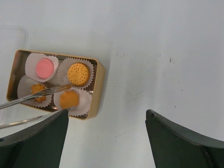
> will need to grip the plain orange cookie near (68, 99), how wide is it
I need it in cm. Reply in plain English.
Just about 4.1 cm.
> i wonder if the pink cookie near (44, 68) is wider than 2 cm
Reply YES or NO.
YES
